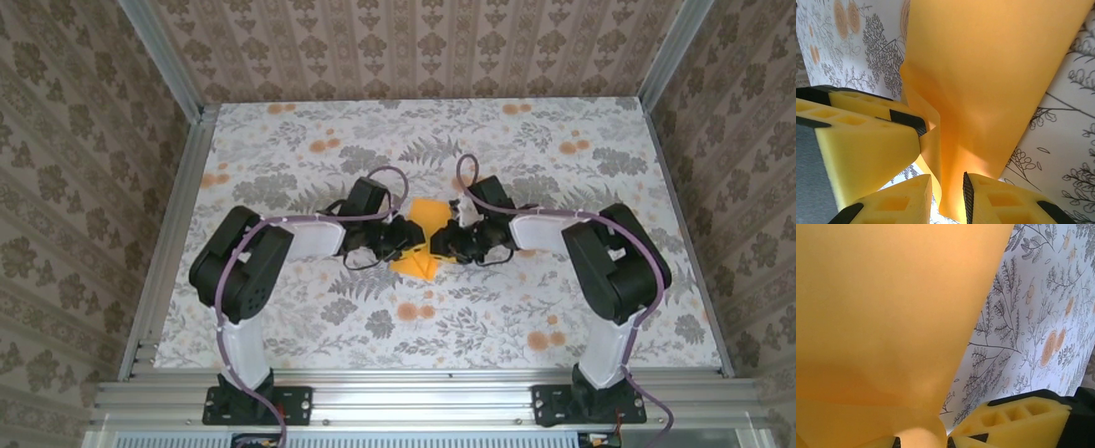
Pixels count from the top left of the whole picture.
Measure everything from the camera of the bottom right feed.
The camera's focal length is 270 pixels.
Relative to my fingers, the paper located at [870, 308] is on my left.
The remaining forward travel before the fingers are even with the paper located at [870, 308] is 0.5in.
